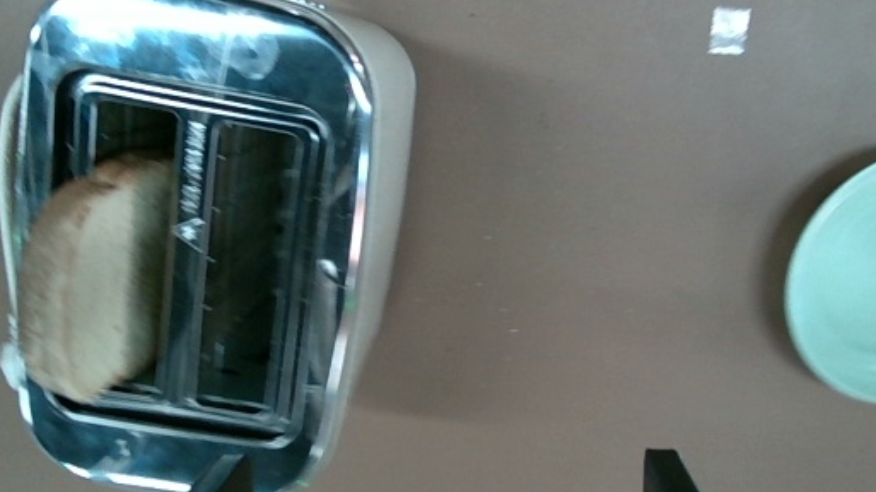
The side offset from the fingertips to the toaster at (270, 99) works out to 8cm to the left.
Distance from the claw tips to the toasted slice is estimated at 19cm.
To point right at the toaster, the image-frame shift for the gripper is up.
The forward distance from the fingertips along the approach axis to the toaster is 12cm.
